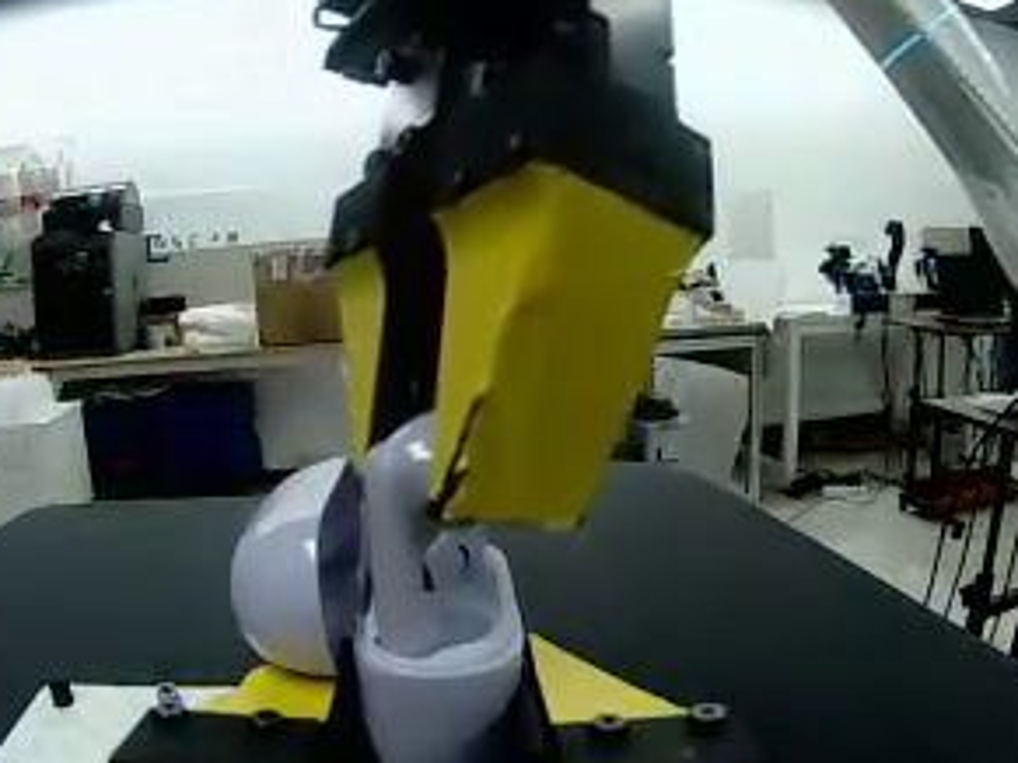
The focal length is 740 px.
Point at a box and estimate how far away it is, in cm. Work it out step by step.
Pixel: (295, 292)
Edges: (290, 248), (300, 342)
Size in the image = √((300 - 290)² + (342 - 248)²) = 95 px
True size ≈ 31.8 cm
Distance = focal length · true size / size in the image = 740 · 31.8 / 95 = 247.7 cm
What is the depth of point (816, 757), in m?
0.257
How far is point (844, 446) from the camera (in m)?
3.287
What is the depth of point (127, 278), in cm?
263.9
